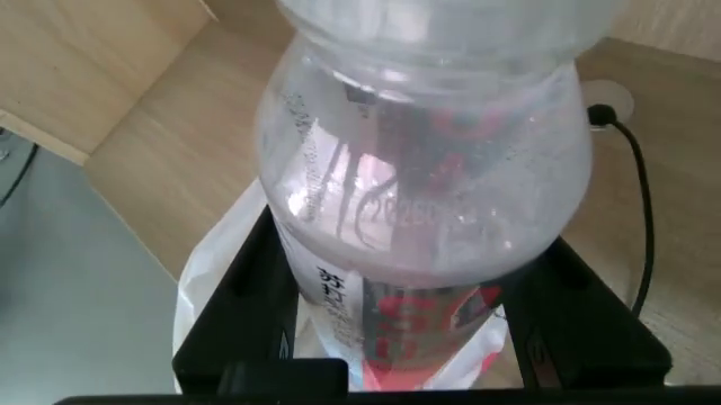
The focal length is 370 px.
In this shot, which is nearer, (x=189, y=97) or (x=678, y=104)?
(x=678, y=104)

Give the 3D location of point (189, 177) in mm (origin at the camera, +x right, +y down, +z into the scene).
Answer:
(-227, -34, 491)

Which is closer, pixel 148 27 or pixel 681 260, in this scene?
pixel 681 260

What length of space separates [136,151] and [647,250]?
63.1 cm

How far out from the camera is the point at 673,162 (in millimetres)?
324

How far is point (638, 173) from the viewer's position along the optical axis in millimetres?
329

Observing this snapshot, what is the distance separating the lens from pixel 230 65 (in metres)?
0.574

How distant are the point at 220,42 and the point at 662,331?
67.6 cm

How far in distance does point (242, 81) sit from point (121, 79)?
0.634ft

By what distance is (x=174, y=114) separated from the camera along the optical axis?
1.842ft

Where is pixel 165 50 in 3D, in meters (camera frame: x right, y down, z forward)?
(-0.313, -0.245, 0.587)

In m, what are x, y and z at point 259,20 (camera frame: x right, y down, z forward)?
(-0.166, -0.302, 0.609)

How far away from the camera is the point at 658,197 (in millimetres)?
315

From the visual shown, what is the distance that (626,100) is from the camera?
14.25 inches

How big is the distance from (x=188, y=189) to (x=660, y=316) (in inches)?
19.93

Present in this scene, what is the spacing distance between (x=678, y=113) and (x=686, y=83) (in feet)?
0.111

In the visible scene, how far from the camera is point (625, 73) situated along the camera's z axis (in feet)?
1.223

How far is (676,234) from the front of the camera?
0.983 feet

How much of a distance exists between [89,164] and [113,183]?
83mm

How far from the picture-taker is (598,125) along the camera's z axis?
36.0 cm

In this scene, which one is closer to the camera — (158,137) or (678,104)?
(678,104)
